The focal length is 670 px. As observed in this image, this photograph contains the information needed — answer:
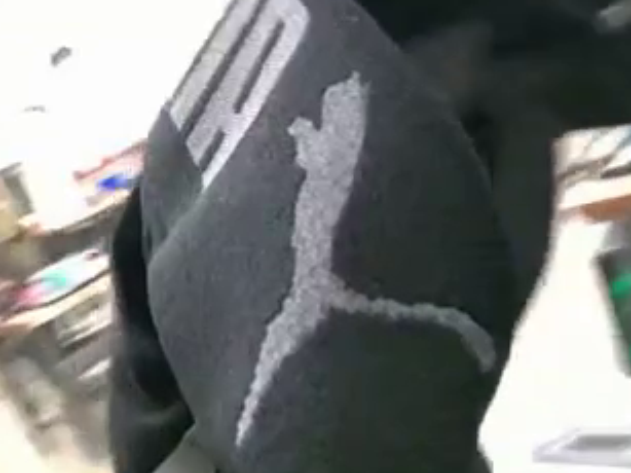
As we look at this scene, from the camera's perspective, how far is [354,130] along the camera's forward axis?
0.223 ft

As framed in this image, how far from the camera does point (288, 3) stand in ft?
0.270

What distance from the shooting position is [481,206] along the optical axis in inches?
2.61

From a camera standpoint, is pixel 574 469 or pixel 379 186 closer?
pixel 379 186

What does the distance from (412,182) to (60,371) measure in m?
3.920

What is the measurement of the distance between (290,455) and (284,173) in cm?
2.9

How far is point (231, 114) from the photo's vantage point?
3.25 inches

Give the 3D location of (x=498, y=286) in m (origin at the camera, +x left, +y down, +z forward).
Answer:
(-0.017, 0.005, 0.064)

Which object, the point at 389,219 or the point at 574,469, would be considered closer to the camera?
the point at 389,219

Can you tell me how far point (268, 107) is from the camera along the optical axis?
0.255ft

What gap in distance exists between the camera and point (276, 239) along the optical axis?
0.226 feet

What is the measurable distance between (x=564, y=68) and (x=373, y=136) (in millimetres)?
85

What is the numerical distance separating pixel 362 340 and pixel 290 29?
0.039 metres

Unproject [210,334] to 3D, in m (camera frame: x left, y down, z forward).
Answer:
(0.012, 0.011, 0.072)

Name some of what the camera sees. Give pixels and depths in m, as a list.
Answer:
- grey printed logo (321,253): 0.065 m

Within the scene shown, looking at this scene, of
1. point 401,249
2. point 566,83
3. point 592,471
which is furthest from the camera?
point 592,471

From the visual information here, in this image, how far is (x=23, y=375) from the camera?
3.521 meters

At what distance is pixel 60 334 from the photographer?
3.641 meters
